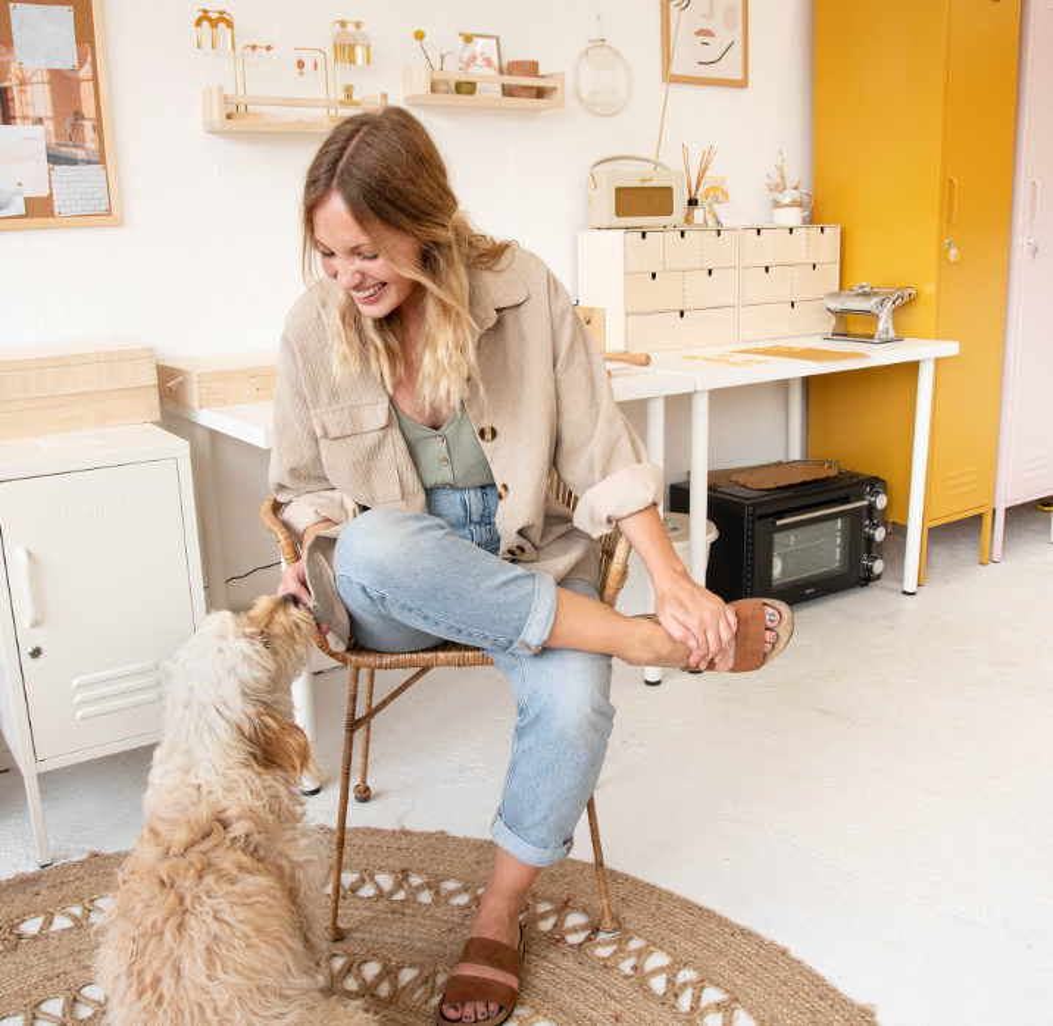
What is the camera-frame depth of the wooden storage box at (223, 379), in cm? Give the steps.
Opposite edges: (157, 386), (276, 374)
Real span across the view ~ 25.3 cm
Apparent span = sqrt((276 - 157)**2 + (386 - 374)**2) = 120 px
Focal length ~ 1050 px
Distance = focal length * real span / apparent span = 1050 * 25.3 / 120 = 221.4 cm
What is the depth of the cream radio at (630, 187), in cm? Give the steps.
Opposite edges: (587, 190), (684, 190)
Real span across the view ~ 27.0 cm
Apparent span = 684 - 587 = 97 px
Distance = focal length * real span / apparent span = 1050 * 27.0 / 97 = 292.3 cm
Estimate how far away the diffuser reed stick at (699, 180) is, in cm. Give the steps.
Opposite edges: (685, 144), (685, 222)
Real span across the view ~ 24.2 cm
Apparent span = 222 - 144 = 78 px
Distance = focal length * real span / apparent span = 1050 * 24.2 / 78 = 325.8 cm
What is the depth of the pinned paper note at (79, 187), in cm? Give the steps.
Opposite edges: (52, 190), (107, 190)
Real span across the view ~ 12.0 cm
Apparent span = 107 - 52 = 55 px
Distance = focal length * real span / apparent span = 1050 * 12.0 / 55 = 229.1 cm
